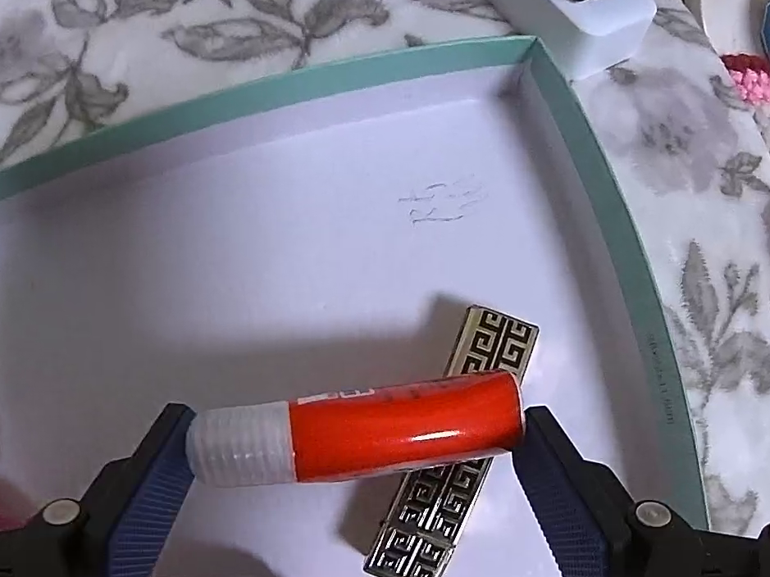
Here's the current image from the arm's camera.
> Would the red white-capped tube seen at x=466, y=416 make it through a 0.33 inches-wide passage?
no
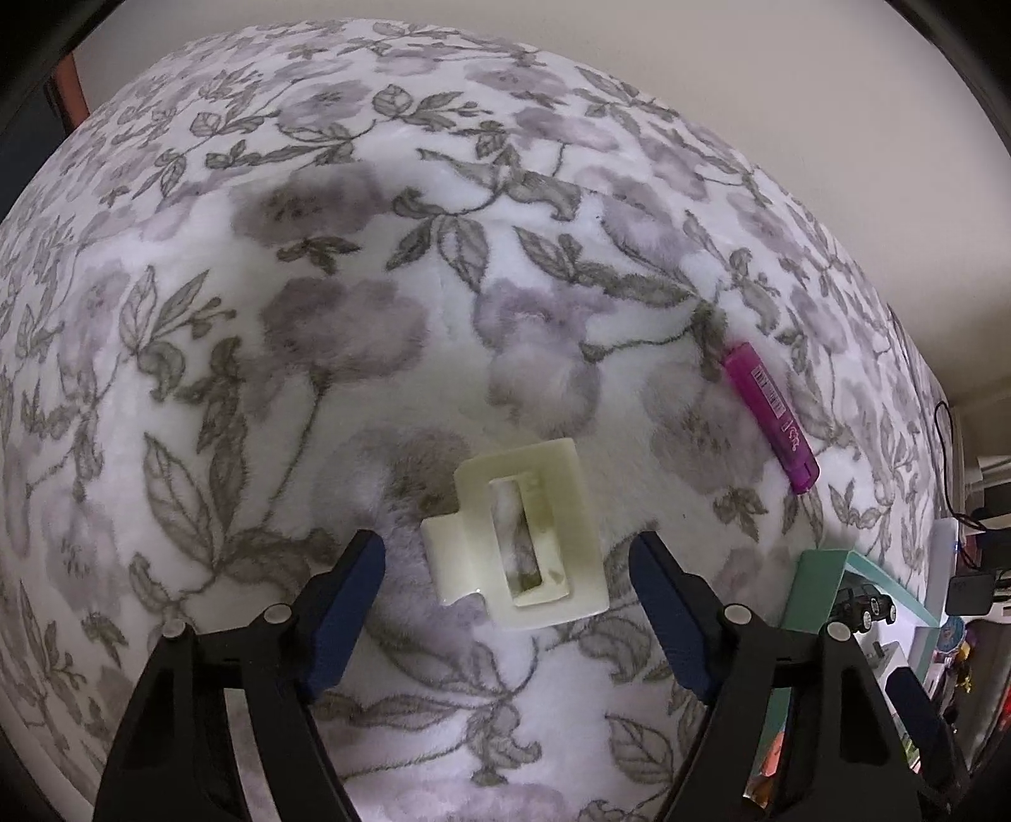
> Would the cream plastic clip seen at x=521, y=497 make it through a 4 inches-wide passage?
yes
